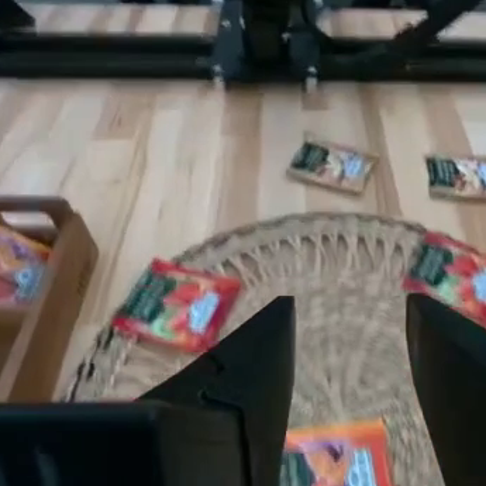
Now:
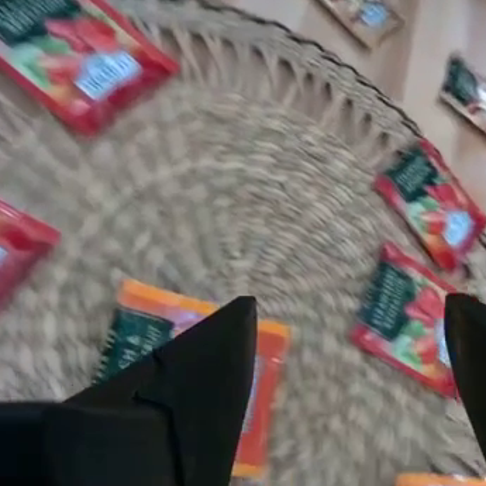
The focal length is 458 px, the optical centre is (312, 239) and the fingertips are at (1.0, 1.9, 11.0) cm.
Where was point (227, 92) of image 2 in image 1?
[277, 280]
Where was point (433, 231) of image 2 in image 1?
[466, 298]
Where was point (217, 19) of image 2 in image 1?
[252, 237]
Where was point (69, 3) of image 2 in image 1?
[169, 281]
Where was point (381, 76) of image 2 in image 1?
[377, 206]
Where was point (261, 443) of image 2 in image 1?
out of view
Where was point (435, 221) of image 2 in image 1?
[465, 289]
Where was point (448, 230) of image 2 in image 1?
[478, 290]
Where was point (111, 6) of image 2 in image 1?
[189, 269]
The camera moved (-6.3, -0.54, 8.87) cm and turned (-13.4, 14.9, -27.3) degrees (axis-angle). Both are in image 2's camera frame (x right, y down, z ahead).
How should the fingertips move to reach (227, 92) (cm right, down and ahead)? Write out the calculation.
Same point in image 1: (277, 280)
Lens distortion: small
Corrected for the turn = (277, 280) rotated by (13.4, -14.9, 27.3) degrees = (165, 123)
Shift in x = 165 - 227 = -62 px
Pixels from centre = 165 - 312 = -147 px
Depth = (focal length × move right - pixels from centre × move ahead) / shift = (458 × (-6.3) - (-147) × 8.87) / (-62) = (-2885.4 - (-1303.89)) / (-62) = -1581.51 / (-62) = 25.5 cm
Right of the camera = (x - centre x) × depth / focal length = (227 - 312) × 25.5 / 458 = -4.7 cm
Down from the camera = (y - centre y) × depth / focal length = (92 - 239) × 25.5 / 458 = -8.2 cm
Offset = (right, down, depth) - fingertips = (-4.7, -8.2, 25.5) - (1.0, 1.9, 11.0) = (-5.7, -10.1, 14.5) cm
Would the fingertips close on that exact spot? no
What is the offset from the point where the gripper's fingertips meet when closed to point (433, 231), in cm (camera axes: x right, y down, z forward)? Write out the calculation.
Same point in image 1: (466, 298)
Lens distortion: small
Corrected for the turn = (466, 298) rotated by (13.4, -14.9, 27.3) degrees = (327, 227)
Shift in x = 327 - 433 = -106 px
Pixels from centre = 327 - 312 = 15 px
Depth = (focal length × move right - pixels from centre × move ahead) / shift = (458 × (-6.3) - 15 × 8.87) / (-106) = (-2885.4 - 133.05) / (-106) = -3018.45 / (-106) = 28.5 cm
Right of the camera = (x - centre x) × depth / focal length = (433 - 312) × 28.5 / 458 = 7.5 cm
Down from the camera = (y - centre y) × depth / focal length = (231 - 239) × 28.5 / 458 = -0.5 cm
Offset = (right, down, depth) - fingertips = (7.5, -0.5, 28.5) - (1.0, 1.9, 11.0) = (6.5, -2.4, 17.5) cm
Would the fingertips close on that exact spot? no
